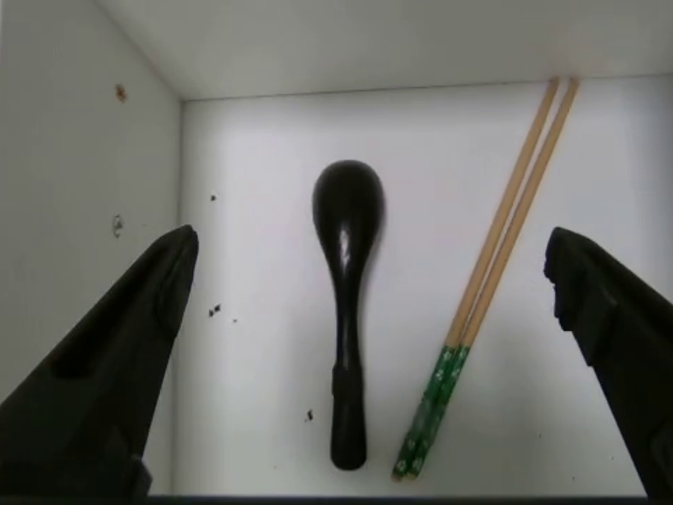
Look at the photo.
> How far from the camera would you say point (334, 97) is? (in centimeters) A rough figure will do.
28
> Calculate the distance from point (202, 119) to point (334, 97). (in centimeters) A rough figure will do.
8
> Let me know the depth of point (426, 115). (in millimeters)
267
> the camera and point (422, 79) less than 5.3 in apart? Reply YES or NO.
NO
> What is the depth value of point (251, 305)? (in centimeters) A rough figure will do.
26
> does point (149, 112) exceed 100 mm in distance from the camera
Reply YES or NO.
YES
